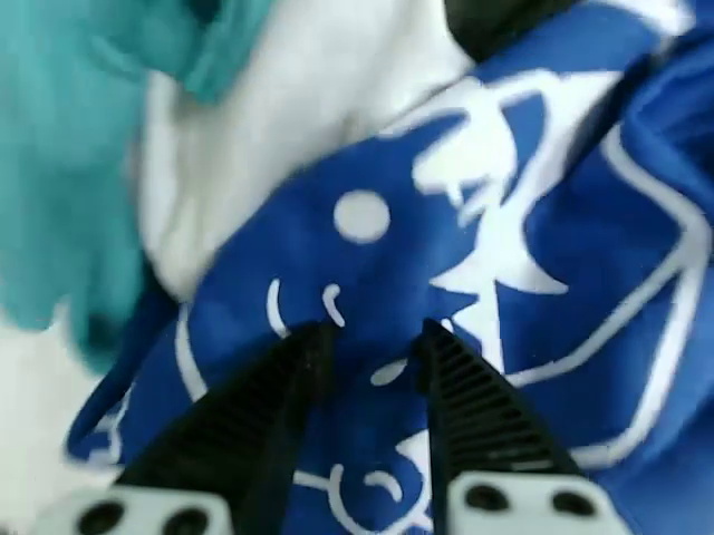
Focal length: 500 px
Now determine: the spot at (517, 275) or the spot at (461, 463), which is farther from the camera?
Answer: The spot at (517, 275) is further.
Now determine: the spot at (498, 343) or the spot at (31, 401), which is farther from the camera?
Answer: The spot at (31, 401) is further.
Estimate how far from the lens the spot at (137, 76) is.
Answer: That's 4.7 inches.
Is the spot at (145, 27) at less than 8.6 inches from the camera?
Answer: Yes.
Please tell me the depth of the spot at (195, 390) as seen from the camera.
Answer: Its depth is about 5.2 inches.
